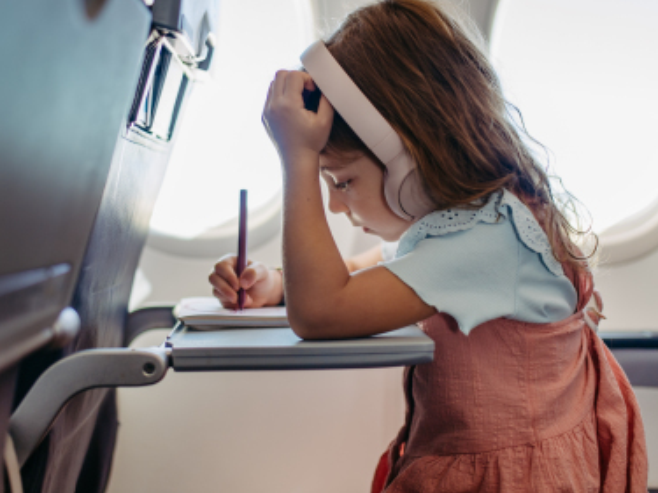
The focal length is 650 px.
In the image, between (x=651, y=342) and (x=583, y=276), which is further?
(x=651, y=342)

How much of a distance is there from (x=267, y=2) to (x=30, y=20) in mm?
1397

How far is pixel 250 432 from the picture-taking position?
1762 millimetres

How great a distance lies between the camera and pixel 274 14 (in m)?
1.69

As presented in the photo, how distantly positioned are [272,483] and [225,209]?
2.47 ft

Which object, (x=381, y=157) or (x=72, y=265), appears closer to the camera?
(x=72, y=265)

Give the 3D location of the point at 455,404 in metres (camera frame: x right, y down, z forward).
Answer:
(0.16, 0.20, 0.86)

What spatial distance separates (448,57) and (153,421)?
50.0 inches

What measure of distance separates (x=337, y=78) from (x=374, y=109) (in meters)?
0.06

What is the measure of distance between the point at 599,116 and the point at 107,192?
59.8 inches

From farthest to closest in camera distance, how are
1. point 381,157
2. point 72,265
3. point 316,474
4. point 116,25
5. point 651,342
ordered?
point 316,474 > point 651,342 > point 381,157 > point 72,265 > point 116,25

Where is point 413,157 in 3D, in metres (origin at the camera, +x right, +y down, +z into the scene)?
(0.11, -0.11, 0.84)

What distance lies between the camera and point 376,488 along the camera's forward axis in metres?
1.01

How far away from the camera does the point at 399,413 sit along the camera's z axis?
5.83 ft

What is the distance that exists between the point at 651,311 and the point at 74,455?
1.54m

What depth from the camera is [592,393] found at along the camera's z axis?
0.94 m

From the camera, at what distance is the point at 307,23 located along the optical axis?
5.32ft

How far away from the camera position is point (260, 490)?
1782 millimetres

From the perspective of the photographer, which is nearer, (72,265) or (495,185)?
(72,265)

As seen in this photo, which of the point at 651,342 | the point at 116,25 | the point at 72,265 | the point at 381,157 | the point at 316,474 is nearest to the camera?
the point at 116,25

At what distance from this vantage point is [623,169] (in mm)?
1869

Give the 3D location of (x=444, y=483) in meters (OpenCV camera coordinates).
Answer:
(0.14, 0.29, 0.83)

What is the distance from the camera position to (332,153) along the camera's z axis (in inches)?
35.9
